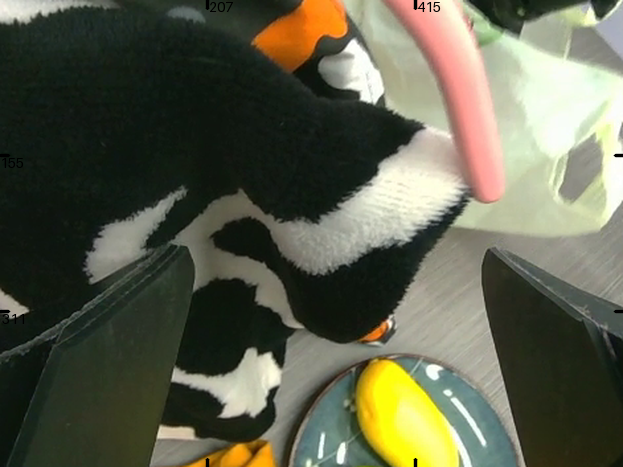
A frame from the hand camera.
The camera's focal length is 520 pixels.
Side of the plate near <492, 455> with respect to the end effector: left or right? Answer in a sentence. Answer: To reach the plate near <492, 455>, the hand has to go right.
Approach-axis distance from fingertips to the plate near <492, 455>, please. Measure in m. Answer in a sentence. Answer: Along the gripper's pointing direction, the plate near <492, 455> lies ahead of the fingertips by 0.034 m.
